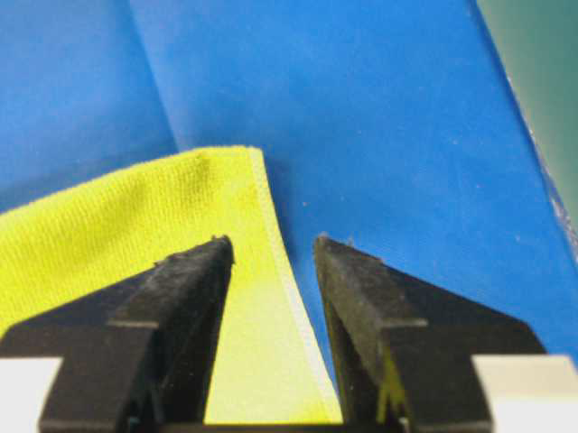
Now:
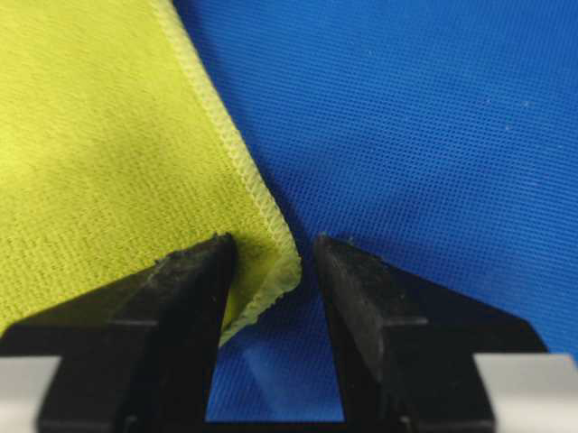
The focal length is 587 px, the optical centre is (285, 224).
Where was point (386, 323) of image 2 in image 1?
on the gripper
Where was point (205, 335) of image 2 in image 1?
on the gripper
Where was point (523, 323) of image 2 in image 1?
on the gripper
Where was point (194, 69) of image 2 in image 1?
[293, 289]
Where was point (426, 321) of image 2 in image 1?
on the gripper
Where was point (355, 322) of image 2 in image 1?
on the gripper
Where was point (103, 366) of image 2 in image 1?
on the gripper
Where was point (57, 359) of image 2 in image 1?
on the gripper
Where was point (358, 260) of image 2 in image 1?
on the gripper
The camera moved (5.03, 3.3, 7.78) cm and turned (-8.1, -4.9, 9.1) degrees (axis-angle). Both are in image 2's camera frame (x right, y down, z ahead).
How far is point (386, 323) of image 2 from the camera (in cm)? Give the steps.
In image 1: it moves with the camera, so can't triangulate
Depth ≈ 9.0 cm
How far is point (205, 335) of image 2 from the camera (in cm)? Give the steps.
In image 1: it moves with the camera, so can't triangulate
Depth ≈ 12.2 cm
